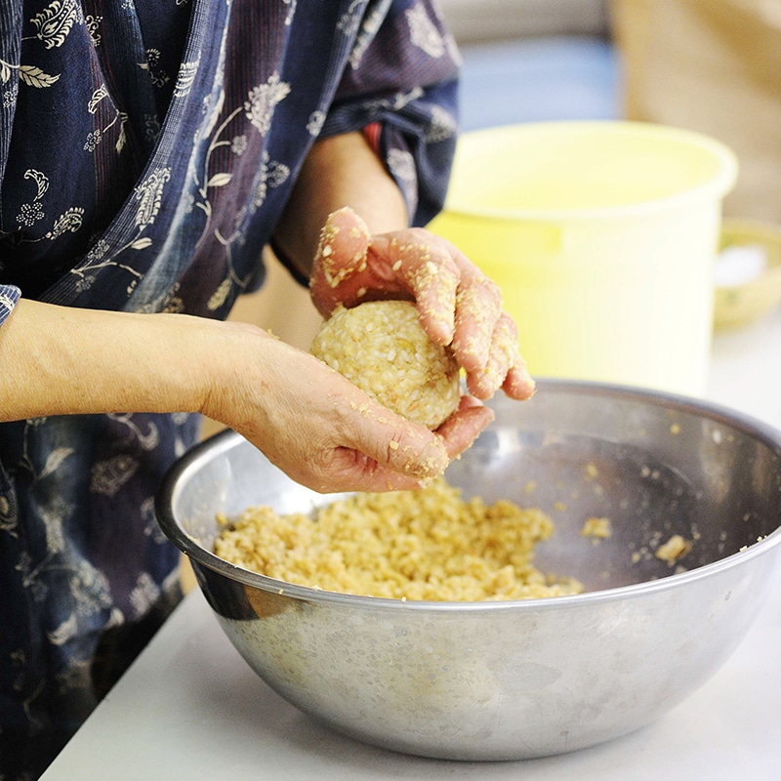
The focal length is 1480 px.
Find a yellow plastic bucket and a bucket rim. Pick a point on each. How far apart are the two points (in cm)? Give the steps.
Yellow plastic bucket: at (596, 242), depth ≈ 144.5 cm
Bucket rim: at (609, 211), depth ≈ 143.0 cm
Gap across the image ≈ 3.0 cm
Depth gap = 144.5 − 143.0 = 1.5 cm
Distance = √(gap across the image² + depth gap²) = √(3.0² + 1.5²) = 3.4 cm
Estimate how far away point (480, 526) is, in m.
1.306
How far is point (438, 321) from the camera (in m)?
1.053
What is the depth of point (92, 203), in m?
1.138
